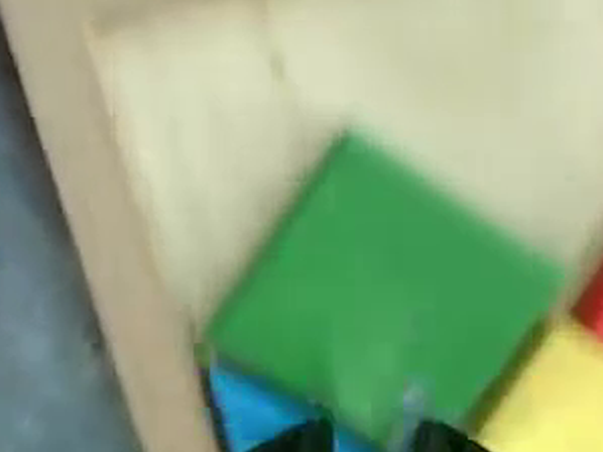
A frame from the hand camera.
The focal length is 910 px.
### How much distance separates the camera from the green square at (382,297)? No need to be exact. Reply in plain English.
Roughly 5 inches.

